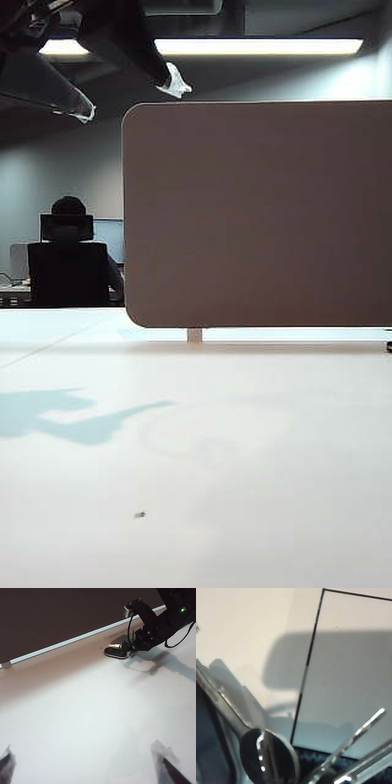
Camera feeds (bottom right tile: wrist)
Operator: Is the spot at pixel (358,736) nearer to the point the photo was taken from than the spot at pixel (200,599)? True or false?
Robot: True
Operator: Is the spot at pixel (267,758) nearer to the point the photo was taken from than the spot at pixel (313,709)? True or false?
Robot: True
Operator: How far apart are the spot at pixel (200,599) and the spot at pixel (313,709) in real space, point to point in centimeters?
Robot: 8
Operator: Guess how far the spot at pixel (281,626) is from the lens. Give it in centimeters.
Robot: 14
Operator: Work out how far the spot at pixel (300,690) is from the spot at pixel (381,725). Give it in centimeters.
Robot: 4
